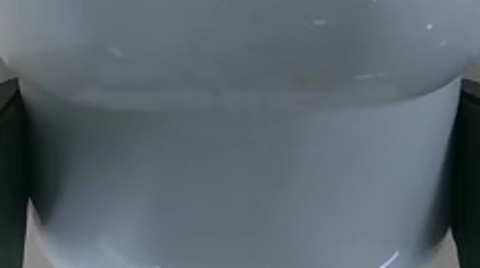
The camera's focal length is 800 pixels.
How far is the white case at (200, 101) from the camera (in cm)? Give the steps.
Real span ~ 4.7 cm
Edges: (25, 101), (458, 101)
Span in pixels = 458 - 25 = 433 px
Depth = focal length * real span / span in pixels = 800 * 4.7 / 433 = 8.7 cm
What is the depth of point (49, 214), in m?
0.092
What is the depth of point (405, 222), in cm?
8.7
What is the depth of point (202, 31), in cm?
7.7
